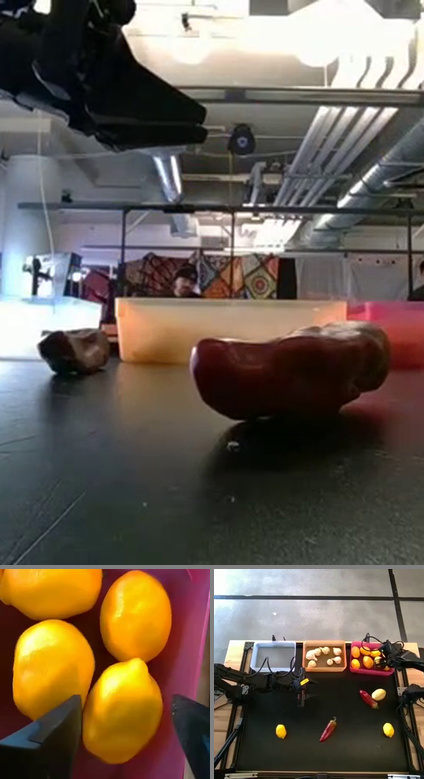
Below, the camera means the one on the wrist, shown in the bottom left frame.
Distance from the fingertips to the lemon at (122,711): 0.7 centimetres.
